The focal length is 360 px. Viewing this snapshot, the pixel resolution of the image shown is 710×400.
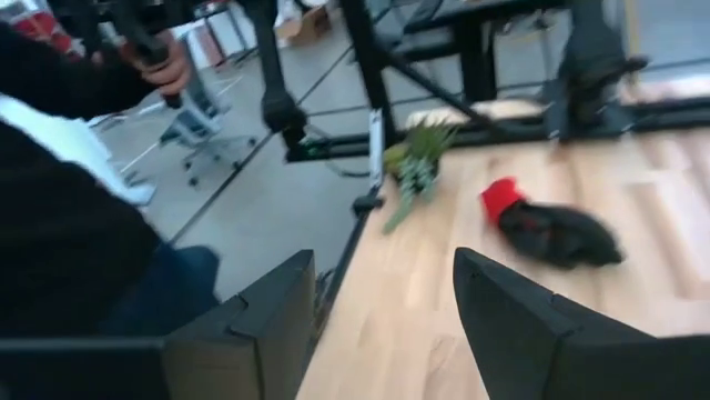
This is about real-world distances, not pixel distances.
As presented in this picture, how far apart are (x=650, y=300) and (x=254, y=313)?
1.595 ft

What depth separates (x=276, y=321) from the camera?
0.222ft

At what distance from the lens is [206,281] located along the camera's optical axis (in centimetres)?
117.5

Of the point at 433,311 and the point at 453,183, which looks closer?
the point at 433,311

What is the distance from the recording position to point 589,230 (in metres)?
0.424

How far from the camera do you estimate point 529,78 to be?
2665 mm

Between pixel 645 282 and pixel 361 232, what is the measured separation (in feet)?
1.279

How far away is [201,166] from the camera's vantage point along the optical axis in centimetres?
326.1

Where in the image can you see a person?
(67, 200)

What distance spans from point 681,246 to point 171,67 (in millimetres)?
673

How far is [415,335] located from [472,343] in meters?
0.380

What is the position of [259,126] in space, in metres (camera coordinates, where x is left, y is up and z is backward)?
(0.914, 0.751, -3.534)

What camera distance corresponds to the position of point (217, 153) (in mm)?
3127

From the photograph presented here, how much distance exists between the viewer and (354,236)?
2.044 feet

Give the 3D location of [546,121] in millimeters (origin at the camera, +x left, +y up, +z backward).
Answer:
(-364, 151, -668)

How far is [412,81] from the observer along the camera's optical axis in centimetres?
67.0

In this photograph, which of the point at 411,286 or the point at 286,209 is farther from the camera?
the point at 286,209

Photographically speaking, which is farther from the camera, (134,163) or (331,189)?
(134,163)
